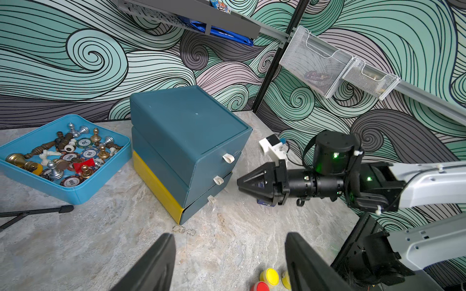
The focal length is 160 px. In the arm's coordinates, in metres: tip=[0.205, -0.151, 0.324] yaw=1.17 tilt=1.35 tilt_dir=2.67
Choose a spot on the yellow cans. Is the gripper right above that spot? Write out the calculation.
Yellow cans: at (269, 276)
Spot straight below the gripper: below the picture
Offset right in the picture ~ 0.186 m
Offset up in the picture ~ 0.061 m
Picture right, in the arm's axes = (cos(yaw), sin(yaw)) = (cos(1.17), sin(1.17)) = (0.390, 0.921)
Picture up, in the arm's axes = (-sin(yaw), cos(yaw)) = (-0.921, 0.390)
Move = offset right * picture right + offset up * picture up = 0.186 * (0.390, 0.921) + 0.061 * (-0.921, 0.390) = (0.016, 0.195) m
Target = tip + move = (0.205, -0.151) + (0.016, 0.195) = (0.221, 0.044) m
Length of the move = sqrt(0.016**2 + 0.195**2) = 0.196 m
Lined up (within 0.02 m)? 0.196 >= 0.02, so no
